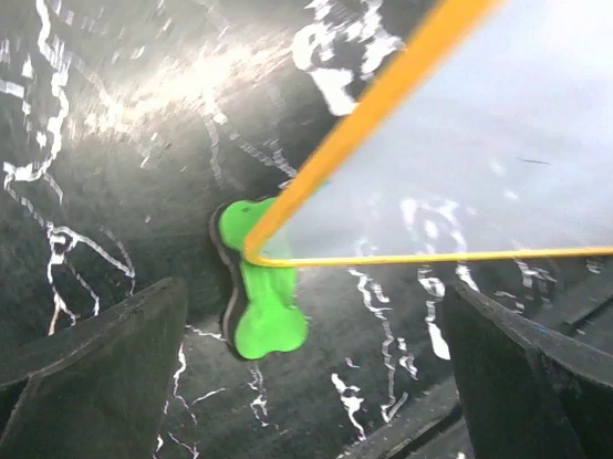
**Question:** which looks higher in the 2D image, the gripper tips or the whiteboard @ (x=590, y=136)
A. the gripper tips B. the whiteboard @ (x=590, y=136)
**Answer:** B.

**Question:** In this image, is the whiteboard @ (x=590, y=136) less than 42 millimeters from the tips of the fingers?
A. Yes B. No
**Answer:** B.

